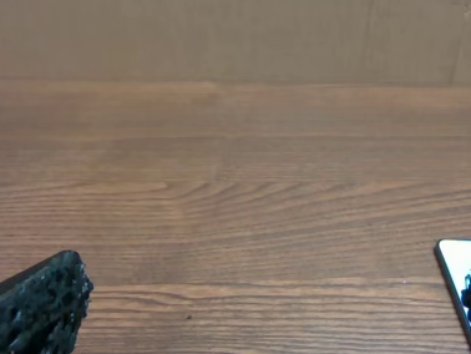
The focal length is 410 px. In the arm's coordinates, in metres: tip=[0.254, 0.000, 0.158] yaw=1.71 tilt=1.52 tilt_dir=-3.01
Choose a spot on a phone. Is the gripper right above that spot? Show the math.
Phone: pixel (456, 252)
Spot straight below the gripper: below the image
Gap right in the image ~ 0.147 m
Gap up in the image ~ 0.168 m
Image right, in the arm's axes = (cos(yaw), sin(yaw)) = (cos(1.71), sin(1.71)) = (-0.139, 0.990)
Image up, in the arm's axes = (-sin(yaw), cos(yaw)) = (-0.990, -0.139)
Move = gap right * image right + gap up * image up = 0.147 * (-0.139, 0.990) + 0.168 * (-0.990, -0.139) = (-0.187, 0.122) m
New position = tip + move = (0.254, 0.000) + (-0.187, 0.122) = (0.067, 0.122) m
Distance to move = sqrt((-0.187)**2 + 0.122**2) = 0.223 m
Lined up (within 0.02 m)? 0.223 >= 0.02, so no
